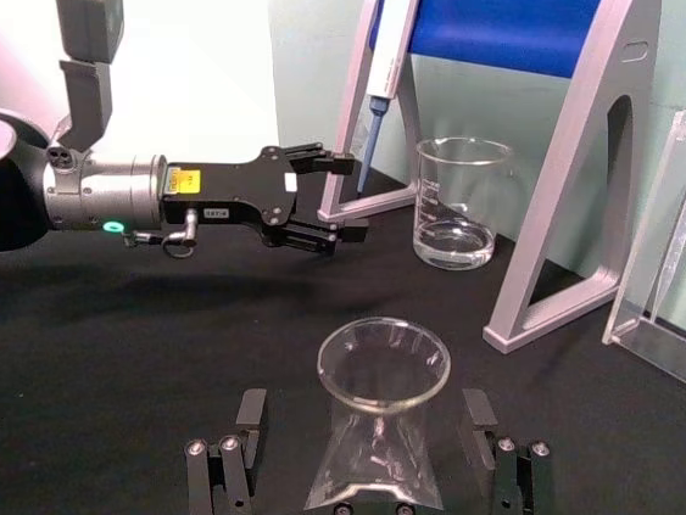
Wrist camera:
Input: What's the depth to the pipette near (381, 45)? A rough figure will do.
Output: approximately 46 cm
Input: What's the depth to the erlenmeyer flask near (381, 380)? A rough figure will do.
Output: approximately 19 cm
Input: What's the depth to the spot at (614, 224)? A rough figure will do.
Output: approximately 41 cm
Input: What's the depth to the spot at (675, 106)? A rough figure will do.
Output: approximately 38 cm
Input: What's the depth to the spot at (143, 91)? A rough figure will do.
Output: approximately 96 cm
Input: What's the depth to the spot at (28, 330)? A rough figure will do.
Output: approximately 42 cm
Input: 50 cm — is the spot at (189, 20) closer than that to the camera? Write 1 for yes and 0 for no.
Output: 0
